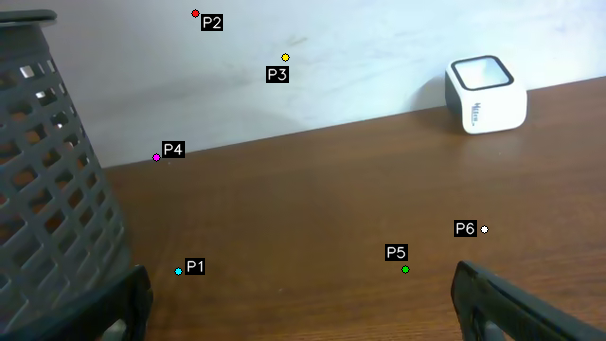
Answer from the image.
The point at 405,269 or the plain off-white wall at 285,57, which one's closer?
the point at 405,269
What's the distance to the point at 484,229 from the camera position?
317 mm
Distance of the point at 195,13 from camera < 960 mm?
yep
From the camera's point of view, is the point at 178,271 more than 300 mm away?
yep
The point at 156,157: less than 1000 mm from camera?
yep
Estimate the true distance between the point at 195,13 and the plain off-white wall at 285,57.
172 mm
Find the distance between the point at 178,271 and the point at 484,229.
341 mm
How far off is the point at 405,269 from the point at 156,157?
589 mm
